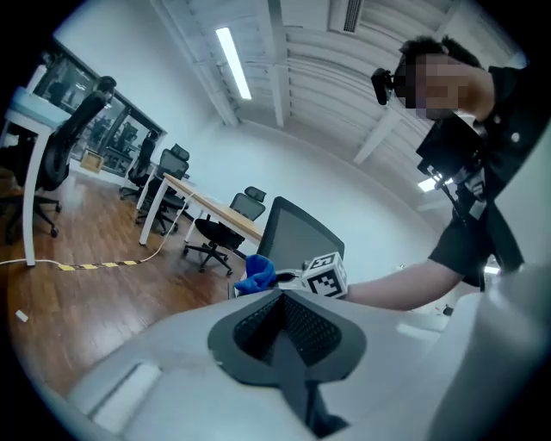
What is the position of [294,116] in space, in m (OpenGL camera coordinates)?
(0.322, 2.183, -2.251)

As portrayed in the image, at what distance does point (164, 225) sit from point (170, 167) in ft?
2.807

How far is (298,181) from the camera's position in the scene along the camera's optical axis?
7.536ft

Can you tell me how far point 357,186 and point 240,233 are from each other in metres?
2.313

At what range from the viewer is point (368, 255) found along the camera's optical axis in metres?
2.095

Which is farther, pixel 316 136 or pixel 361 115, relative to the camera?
pixel 316 136

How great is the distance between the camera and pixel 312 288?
21.9 cm

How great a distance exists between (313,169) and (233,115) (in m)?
2.191

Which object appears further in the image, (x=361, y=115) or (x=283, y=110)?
(x=283, y=110)

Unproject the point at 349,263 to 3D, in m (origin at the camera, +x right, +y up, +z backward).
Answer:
(1.296, -0.763, -2.127)

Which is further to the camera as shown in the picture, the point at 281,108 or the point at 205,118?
the point at 205,118

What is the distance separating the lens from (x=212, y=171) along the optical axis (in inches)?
97.74

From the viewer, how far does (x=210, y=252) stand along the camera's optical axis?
148.4cm

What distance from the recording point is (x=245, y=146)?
246.5 cm

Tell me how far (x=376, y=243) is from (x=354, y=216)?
27.06 inches

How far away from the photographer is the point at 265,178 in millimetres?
2360

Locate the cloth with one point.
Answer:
(256, 272)

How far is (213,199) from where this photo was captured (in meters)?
1.148
